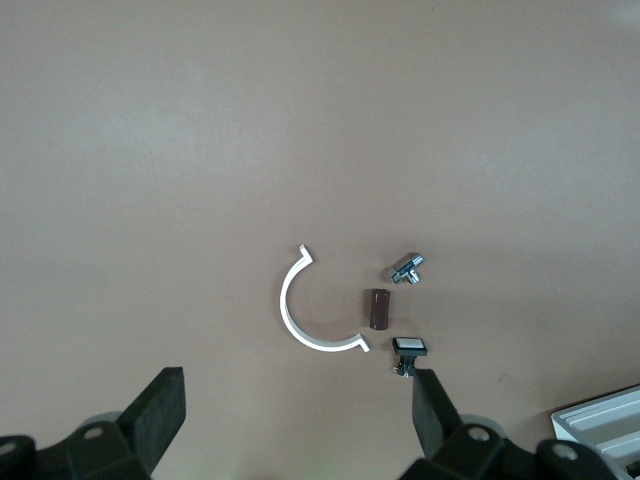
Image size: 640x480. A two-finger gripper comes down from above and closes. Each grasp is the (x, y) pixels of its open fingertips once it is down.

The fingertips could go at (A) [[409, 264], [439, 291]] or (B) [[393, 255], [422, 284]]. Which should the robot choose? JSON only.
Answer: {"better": "B", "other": "finger_hits_object"}

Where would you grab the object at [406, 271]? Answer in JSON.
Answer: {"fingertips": [[398, 257], [417, 284]]}

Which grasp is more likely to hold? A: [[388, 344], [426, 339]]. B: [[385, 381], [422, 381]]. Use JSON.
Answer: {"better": "A", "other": "misses"}

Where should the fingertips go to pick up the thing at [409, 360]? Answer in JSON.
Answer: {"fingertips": [[387, 334], [417, 368]]}

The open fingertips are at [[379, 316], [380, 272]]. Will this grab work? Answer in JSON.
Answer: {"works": false, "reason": "finger_hits_object"}

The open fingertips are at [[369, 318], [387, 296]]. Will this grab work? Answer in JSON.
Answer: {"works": false, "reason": "too_narrow"}

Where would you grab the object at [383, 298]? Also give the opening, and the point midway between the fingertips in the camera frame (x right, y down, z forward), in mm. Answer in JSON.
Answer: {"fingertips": [[363, 307], [392, 308]], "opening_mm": 47, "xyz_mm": [89, 102, 628]}

